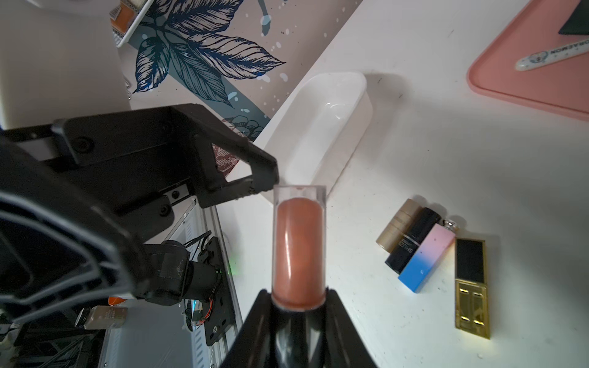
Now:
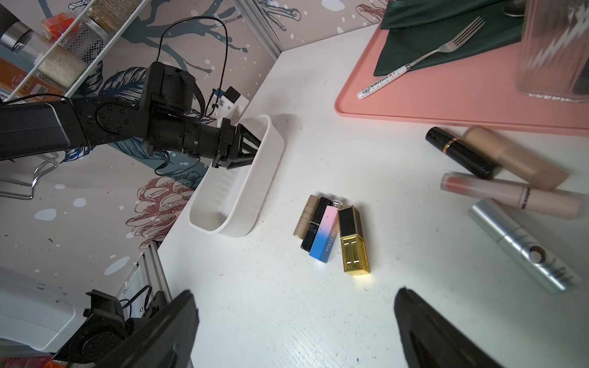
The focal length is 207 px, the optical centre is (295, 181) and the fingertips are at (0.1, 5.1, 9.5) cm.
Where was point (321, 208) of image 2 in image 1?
[424, 222]
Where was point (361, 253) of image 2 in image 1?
[486, 311]
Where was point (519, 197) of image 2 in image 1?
out of view
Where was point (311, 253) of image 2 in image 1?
[401, 277]
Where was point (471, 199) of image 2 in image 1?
out of view
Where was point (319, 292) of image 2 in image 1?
[401, 324]
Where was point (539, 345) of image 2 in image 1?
out of view
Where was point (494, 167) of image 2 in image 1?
out of view
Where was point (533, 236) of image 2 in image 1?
out of view
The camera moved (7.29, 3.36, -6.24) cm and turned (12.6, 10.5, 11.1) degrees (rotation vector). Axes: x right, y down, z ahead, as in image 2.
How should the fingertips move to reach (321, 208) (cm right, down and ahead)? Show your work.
Same point in image 1: (424, 222)
Lens distortion: small
With the camera's turn undone = (424, 222) rotated by (-12.6, -10.5, -11.1) degrees = (391, 244)
Shift in x = 391 - 321 = 70 px
Pixels from centre = 391 - 295 = 96 px
Depth = (focal length * move right - pixels from centre * move ahead) / shift = (207 * 7.29 - 96 * (-6.24)) / 70 = (1509.03 - (-599.04)) / 70 = 2108.07 / 70 = 30.1 cm
Right of the camera: about 3.7 cm
Down from the camera: about 3.6 cm
Offset = (right, down, depth) - fingertips = (3.7, 3.6, 30.1) - (0.1, 5.1, 9.5) = (3.6, -1.5, 20.6) cm
Would the fingertips close on that exact spot? no
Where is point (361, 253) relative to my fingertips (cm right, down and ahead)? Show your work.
Same point in image 1: (486, 311)
Lens distortion: small
With the camera's turn undone = (486, 311) rotated by (-12.6, -10.5, -11.1) degrees = (470, 318)
Shift in x = 470 - 361 = 109 px
Pixels from centre = 470 - 295 = 175 px
Depth = (focal length * move right - pixels from centre * move ahead) / shift = (207 * 7.29 - 175 * (-6.24)) / 109 = (1509.03 - (-1092)) / 109 = 2601.03 / 109 = 23.9 cm
Right of the camera: about 7.6 cm
Down from the camera: about 7.7 cm
Offset = (right, down, depth) - fingertips = (7.6, 7.7, 23.9) - (0.1, 5.1, 9.5) = (7.5, 2.6, 14.4) cm
Would the fingertips close on that exact spot? no
